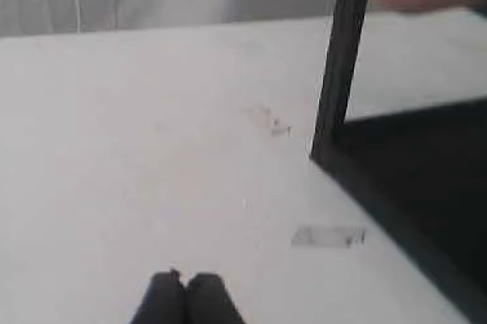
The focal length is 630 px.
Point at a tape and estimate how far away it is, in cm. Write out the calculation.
Pixel: (331, 236)
Edge pixels: (293, 236), (366, 236)
Apparent size = 366 − 293 = 73 px
Real size ≈ 4.7 cm
Depth = focal length × real size / apparent size = 630 × 4.7 / 73 = 40.6 cm
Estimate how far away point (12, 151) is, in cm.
50.1
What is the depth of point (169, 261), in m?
0.388
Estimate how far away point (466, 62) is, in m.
0.706
